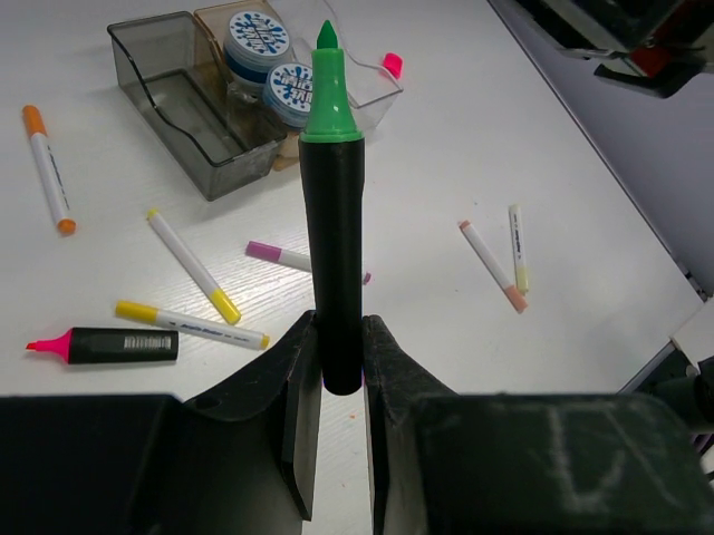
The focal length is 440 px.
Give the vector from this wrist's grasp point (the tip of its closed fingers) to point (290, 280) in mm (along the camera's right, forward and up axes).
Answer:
(-59, 260, 10)

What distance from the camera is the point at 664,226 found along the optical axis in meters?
0.716

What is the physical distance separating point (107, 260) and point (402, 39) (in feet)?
1.642

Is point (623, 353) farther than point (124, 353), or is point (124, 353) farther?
point (623, 353)

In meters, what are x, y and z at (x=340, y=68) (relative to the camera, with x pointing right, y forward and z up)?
(-0.005, 0.105, 0.050)

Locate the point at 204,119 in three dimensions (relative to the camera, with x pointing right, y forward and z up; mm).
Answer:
(-158, 442, 157)

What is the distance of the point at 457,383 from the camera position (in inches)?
17.14

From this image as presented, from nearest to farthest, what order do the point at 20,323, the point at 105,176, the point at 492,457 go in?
the point at 492,457 < the point at 20,323 < the point at 105,176

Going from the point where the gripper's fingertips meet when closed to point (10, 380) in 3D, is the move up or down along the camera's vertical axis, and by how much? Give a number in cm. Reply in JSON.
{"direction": "down", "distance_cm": 5.7}

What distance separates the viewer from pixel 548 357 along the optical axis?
0.494 metres

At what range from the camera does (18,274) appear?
1.066 ft

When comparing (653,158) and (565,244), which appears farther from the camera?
(653,158)

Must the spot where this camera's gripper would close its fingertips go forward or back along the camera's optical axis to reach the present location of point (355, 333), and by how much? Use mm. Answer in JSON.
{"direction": "back", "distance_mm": 21}

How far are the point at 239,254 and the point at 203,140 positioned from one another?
127 mm

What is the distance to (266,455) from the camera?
0.166 feet

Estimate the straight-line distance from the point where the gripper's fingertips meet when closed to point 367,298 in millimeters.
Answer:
285

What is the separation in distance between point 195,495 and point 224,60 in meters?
0.461

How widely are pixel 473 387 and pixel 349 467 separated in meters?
0.413

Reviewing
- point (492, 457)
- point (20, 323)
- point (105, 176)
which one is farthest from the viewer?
point (105, 176)

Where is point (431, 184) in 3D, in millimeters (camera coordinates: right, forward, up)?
(86, 530, 109)

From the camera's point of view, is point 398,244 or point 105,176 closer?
point 105,176

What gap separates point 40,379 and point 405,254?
33.6 centimetres

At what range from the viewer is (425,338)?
1.449 feet

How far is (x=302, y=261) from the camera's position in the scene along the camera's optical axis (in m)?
0.417

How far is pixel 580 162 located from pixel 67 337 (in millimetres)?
700

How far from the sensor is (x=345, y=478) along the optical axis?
35.5 centimetres

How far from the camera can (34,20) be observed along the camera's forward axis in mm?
415
